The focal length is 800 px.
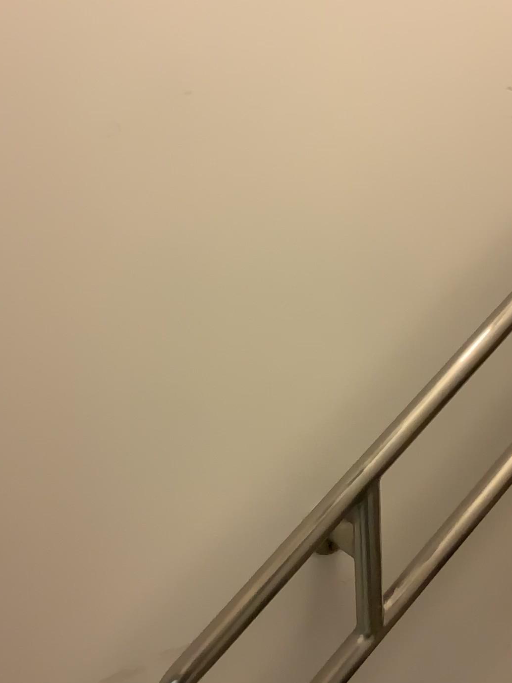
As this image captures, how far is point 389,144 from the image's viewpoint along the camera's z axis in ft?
3.12

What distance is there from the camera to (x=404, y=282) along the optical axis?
1.00 meters

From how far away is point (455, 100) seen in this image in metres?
0.98

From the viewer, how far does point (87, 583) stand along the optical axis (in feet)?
2.88

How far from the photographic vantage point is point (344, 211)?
37.0 inches

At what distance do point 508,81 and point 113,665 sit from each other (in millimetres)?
864

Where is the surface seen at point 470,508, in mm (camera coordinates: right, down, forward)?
(277, 216, 1018)

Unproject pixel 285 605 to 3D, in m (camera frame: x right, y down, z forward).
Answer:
(0.04, 0.34, 1.02)

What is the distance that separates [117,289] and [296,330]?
8.9 inches

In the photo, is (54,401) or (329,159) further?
(329,159)

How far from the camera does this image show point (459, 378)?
108cm

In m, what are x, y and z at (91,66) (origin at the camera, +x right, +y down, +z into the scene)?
(-0.16, -0.26, 0.77)

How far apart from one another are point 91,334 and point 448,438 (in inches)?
21.0

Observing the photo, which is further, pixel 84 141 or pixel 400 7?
pixel 400 7

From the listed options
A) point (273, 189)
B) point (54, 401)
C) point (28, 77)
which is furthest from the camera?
point (273, 189)

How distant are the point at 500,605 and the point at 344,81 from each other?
0.82 meters

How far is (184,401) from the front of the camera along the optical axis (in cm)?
89

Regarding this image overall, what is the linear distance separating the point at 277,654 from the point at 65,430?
0.43 metres

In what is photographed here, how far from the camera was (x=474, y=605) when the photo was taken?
1.20 metres

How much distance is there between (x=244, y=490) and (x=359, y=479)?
0.14 metres

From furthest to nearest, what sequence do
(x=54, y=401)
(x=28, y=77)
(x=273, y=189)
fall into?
(x=273, y=189) → (x=54, y=401) → (x=28, y=77)

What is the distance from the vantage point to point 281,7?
0.85m

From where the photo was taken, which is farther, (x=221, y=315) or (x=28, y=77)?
(x=221, y=315)
